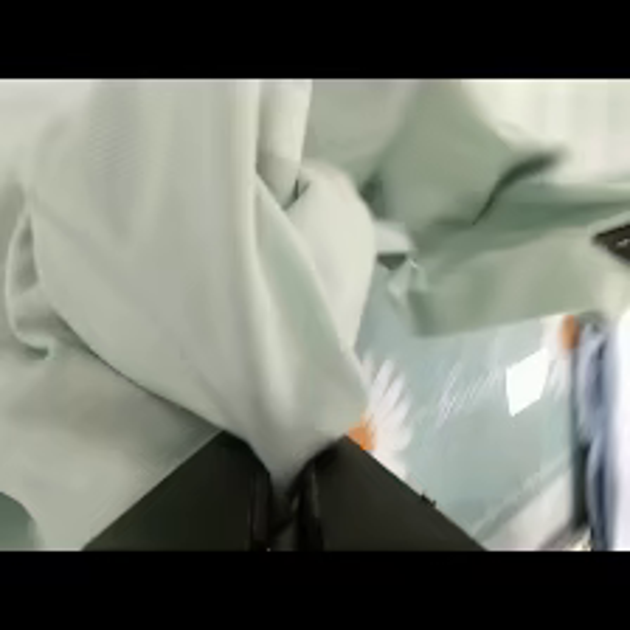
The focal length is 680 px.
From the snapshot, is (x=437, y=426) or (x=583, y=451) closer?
(x=437, y=426)

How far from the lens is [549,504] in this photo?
25.44 inches

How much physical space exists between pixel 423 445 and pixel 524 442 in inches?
6.16

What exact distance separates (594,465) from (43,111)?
0.63 metres

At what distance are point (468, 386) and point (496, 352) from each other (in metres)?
0.05

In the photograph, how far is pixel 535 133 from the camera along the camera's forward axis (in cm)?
56.9

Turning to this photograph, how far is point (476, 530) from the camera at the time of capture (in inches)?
21.97

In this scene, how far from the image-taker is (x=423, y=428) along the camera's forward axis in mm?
500

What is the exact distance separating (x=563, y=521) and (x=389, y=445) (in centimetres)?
29.7

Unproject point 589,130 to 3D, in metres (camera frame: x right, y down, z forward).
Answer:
(0.279, -0.184, 0.637)

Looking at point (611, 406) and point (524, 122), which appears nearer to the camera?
point (524, 122)

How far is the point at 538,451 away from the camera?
2.060 ft

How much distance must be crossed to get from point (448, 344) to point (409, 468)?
0.323ft

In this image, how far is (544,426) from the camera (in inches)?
24.96

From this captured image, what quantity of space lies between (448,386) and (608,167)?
32.6 centimetres

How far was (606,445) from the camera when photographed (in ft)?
2.26

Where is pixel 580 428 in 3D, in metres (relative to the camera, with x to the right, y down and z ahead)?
(0.290, 0.104, 0.682)

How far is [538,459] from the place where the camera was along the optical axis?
2.062 feet

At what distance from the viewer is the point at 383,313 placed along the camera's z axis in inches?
18.02

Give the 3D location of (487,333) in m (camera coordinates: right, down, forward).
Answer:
(0.159, 0.006, 0.552)

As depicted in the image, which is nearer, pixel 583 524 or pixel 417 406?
pixel 417 406
